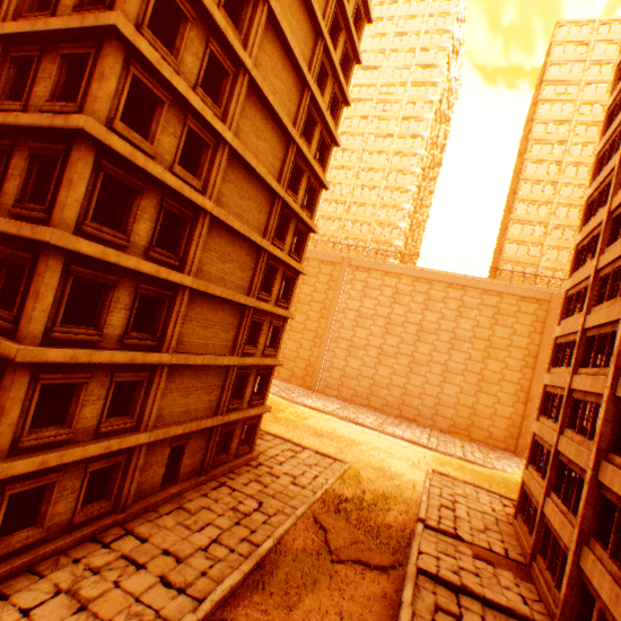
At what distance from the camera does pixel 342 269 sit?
48757 mm

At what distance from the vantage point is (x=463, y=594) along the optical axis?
44.1 ft

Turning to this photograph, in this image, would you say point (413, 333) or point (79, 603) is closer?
point (79, 603)

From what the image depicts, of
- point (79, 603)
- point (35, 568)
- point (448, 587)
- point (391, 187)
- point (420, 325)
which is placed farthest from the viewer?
point (391, 187)

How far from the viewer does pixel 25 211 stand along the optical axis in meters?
10.4

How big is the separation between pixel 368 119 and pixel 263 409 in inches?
2191

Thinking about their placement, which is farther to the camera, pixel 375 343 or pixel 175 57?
pixel 375 343

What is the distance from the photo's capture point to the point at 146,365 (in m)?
13.7

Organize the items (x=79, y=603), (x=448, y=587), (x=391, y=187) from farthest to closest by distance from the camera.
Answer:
(x=391, y=187)
(x=448, y=587)
(x=79, y=603)

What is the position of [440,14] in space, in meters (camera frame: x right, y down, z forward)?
(21.39, -48.38, 59.38)

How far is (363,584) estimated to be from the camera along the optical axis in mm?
13297

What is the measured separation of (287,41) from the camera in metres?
16.8

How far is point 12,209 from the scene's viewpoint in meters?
10.6

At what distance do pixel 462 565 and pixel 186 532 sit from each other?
1173 centimetres

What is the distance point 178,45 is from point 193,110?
1.85 metres

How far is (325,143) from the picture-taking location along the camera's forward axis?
76.9 ft

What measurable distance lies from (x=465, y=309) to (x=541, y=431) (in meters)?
24.4

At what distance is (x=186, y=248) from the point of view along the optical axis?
564 inches

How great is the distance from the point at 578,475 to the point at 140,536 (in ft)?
56.3

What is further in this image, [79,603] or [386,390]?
[386,390]

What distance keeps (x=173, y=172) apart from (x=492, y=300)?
39.3 metres

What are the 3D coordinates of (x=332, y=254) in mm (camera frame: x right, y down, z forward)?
(3096, -7648, 49744)

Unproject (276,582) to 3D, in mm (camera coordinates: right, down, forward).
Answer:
(-1206, 9642, 12677)
